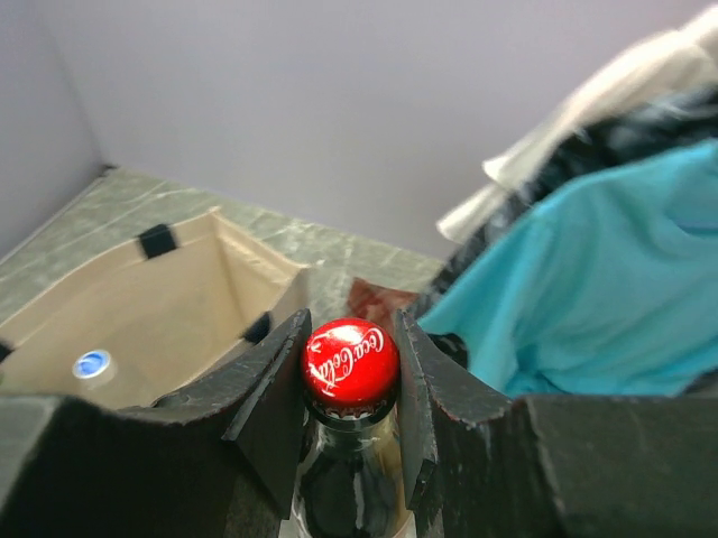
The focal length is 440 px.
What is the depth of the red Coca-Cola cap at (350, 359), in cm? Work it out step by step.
Actual size ≈ 2.7 cm
Endpoints: (350, 318), (350, 415)
Apparent size = 415 - 318 = 97 px
Distance from the camera = focal length · actual size / apparent size = 440 · 2.7 / 97 = 12.2 cm
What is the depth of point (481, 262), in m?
0.390
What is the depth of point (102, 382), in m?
0.428
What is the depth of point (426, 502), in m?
0.072
